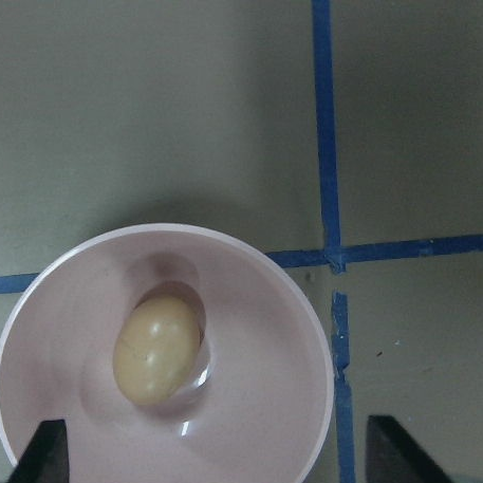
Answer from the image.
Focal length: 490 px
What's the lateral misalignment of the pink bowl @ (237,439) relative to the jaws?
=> Roughly 0.7 inches to the right for the pink bowl @ (237,439).
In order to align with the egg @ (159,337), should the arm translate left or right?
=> I'd say left.
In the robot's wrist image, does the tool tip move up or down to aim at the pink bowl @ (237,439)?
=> Down, in the camera frame.
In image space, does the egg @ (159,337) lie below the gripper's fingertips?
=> No.
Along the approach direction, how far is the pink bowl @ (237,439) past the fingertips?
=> Around 3.3 inches to go.
